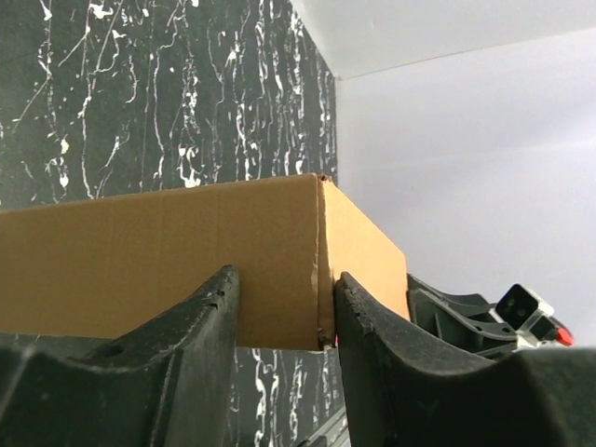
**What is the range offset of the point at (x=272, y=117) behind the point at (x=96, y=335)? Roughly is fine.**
About 41 centimetres further away.

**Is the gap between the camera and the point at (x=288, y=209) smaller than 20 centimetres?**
Yes

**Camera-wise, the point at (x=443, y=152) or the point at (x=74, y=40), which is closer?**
the point at (x=74, y=40)

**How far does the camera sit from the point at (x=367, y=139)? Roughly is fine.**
Somewhere near 92 centimetres.

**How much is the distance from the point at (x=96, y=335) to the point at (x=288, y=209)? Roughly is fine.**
approx 10 centimetres

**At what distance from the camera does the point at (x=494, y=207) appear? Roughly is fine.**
Approximately 81 centimetres.

